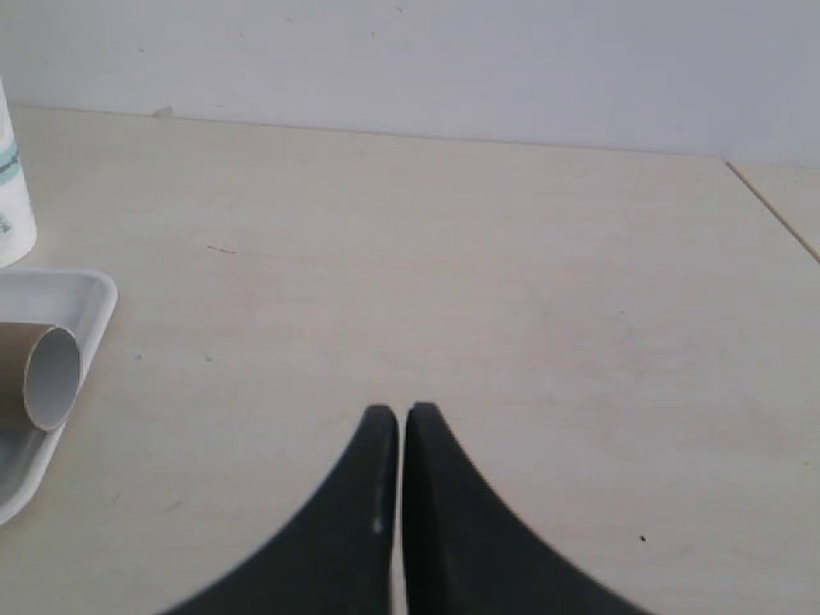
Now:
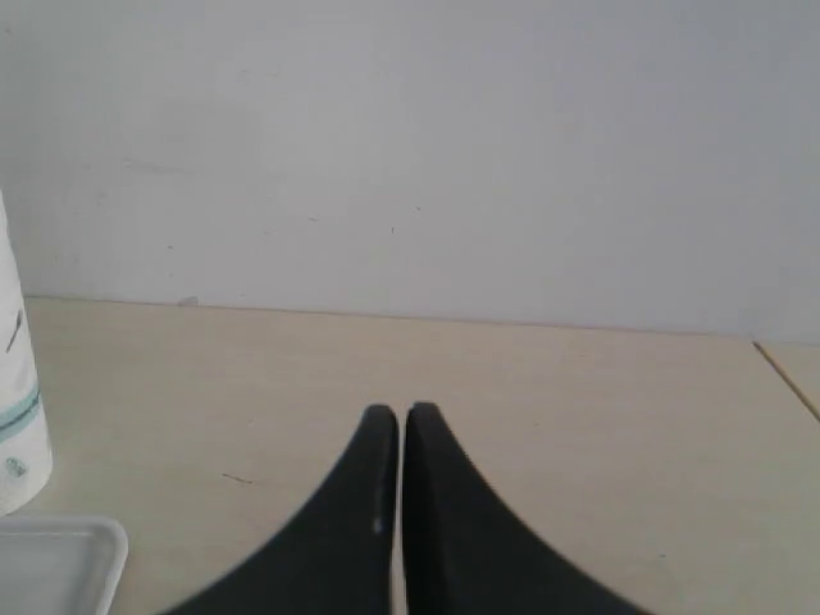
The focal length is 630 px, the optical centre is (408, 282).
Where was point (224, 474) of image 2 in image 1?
[208, 247]
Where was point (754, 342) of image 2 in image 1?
[727, 163]
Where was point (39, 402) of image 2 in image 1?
[18, 164]
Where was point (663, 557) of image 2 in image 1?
[622, 314]
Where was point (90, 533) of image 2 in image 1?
[80, 280]
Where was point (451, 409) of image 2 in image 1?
[429, 205]
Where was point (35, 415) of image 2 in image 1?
[14, 175]
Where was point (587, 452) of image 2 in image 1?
[558, 240]
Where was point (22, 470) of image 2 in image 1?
[6, 227]
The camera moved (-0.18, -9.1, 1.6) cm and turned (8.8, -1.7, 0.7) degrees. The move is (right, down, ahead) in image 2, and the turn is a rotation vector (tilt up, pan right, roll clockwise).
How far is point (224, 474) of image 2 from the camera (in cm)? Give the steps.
Same point in image 1: (208, 247)
Lens distortion: small
With the camera's turn undone = (208, 247) rotated by (-8.8, 1.7, -0.7) degrees = (228, 346)
Disparity in y = 346 - 474 = -128 px
Pixels from centre = 346 - 282 = 64 px
Depth = (focal length * move down - pixels from centre * move ahead) / disparity = (630 * (-9.1) - 64 * 1.6) / (-128) = (-5733 - 102.4) / (-128) = -5835.4 / (-128) = 45.6 cm
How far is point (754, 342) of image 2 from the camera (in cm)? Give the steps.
Same point in image 1: (727, 163)
Lens distortion: small
With the camera's turn undone = (727, 163) rotated by (-8.8, 1.7, -0.7) degrees = (744, 256)
Disparity in y = 256 - 342 = -86 px
Pixels from centre = 256 - 282 = -26 px
Depth = (focal length * move down - pixels from centre * move ahead) / disparity = (630 * (-9.1) - (-26) * 1.6) / (-86) = (-5733 - (-41.6)) / (-86) = -5691.4 / (-86) = 66.2 cm
